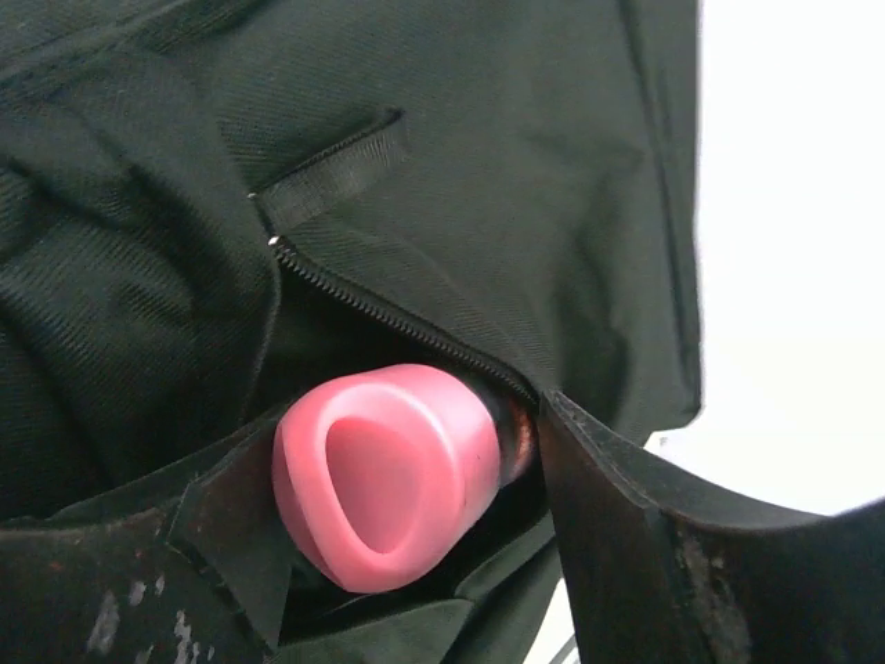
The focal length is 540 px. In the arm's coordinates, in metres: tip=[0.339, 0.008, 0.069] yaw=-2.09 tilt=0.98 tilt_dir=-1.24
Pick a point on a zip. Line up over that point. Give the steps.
Zip: pixel (349, 293)
Where the gripper would land: (425, 407)
Offset right in the image ≈ -0.017 m
Offset up in the image ≈ 0.033 m
Image right, in the arm's axes = (cos(yaw), sin(yaw)) = (cos(-2.09), sin(-2.09)) = (-0.496, -0.868)
Image up, in the arm's axes = (-sin(yaw), cos(yaw)) = (0.868, -0.496)
Move = offset right × image right + offset up × image up = -0.017 × (-0.496, -0.868) + 0.033 × (0.868, -0.496) = (0.037, -0.002) m
New position = tip + move = (0.339, 0.008) + (0.037, -0.002) = (0.376, 0.006) m
Distance to move = √(0.037² + (-0.002)²) = 0.037 m
Lined up already (within 0.02 m)? 0.037 ≥ 0.02, so no
